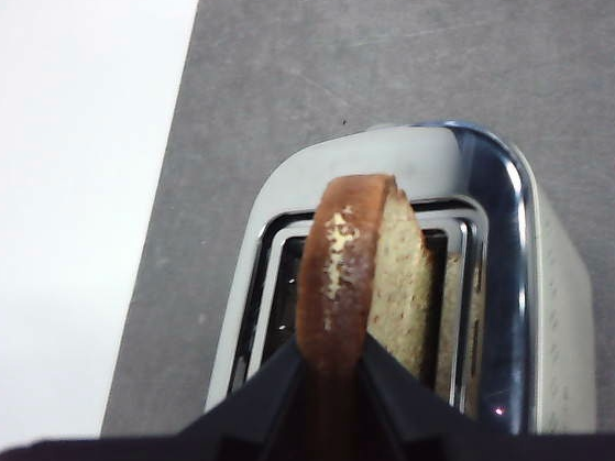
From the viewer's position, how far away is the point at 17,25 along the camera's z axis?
1.775ft

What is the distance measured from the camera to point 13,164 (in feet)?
1.732

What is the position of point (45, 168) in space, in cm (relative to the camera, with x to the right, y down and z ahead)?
(-28.0, -6.6, 55.4)

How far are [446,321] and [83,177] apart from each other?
0.507 m

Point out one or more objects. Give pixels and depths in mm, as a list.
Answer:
- toaster [555,294]: 213 mm

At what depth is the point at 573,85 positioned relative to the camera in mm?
384

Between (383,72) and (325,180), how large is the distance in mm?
288

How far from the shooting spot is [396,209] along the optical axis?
146 millimetres

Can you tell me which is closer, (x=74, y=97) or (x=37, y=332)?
(x=37, y=332)

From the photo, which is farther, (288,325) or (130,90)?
(130,90)

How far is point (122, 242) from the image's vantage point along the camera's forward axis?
620mm

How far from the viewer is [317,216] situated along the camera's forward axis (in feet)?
0.365

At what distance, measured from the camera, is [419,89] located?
1.549 ft

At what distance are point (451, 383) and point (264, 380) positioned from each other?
0.112 metres

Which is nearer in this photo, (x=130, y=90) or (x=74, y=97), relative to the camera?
(x=74, y=97)

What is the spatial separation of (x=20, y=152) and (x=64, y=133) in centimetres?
5.4

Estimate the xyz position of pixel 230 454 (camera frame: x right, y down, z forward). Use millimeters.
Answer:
(-9, 28, 62)

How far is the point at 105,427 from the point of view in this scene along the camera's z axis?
0.577 m
